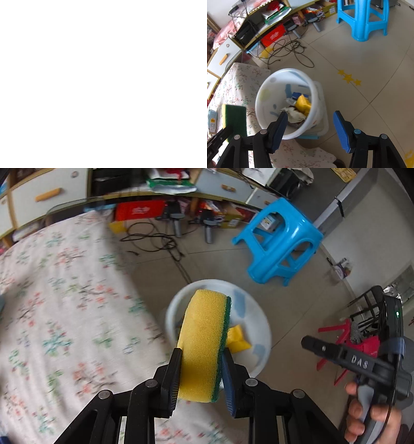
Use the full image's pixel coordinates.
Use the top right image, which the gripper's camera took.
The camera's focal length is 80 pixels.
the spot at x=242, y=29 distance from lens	19.6 in
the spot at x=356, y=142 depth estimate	2.4 in
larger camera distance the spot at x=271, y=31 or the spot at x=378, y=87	The spot at x=271, y=31
